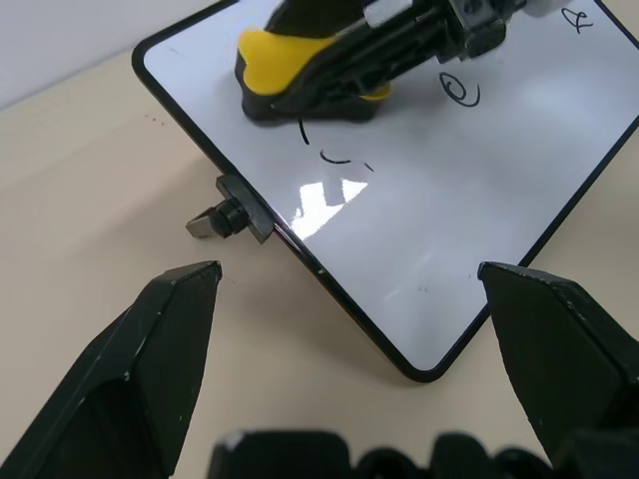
From this vantage point, how far off is pixel column 522, row 153? Give it in centimetres. No need to be exact. Tell me briefly. The depth of pixel column 522, row 153 is 19 centimetres.
Check whether the distance from the camera to the glossy black-framed whiteboard at pixel column 479, row 231 exceeds 10 centimetres. (yes/no) Yes.
depth of the half-wiped black marker squiggle at pixel column 336, row 162
Give it in centimetres. No need to be exact. Answer in a sentence. The camera is separated from the half-wiped black marker squiggle at pixel column 336, row 162 by 17 centimetres.
I want to know how far the glossy black-framed whiteboard at pixel column 479, row 231 is from the small yellow block eraser at pixel column 286, row 70. Give it in centimetres. No need to be exact. Answer in a sentence. The direct distance between the glossy black-framed whiteboard at pixel column 479, row 231 and the small yellow block eraser at pixel column 286, row 70 works out to 11 centimetres.
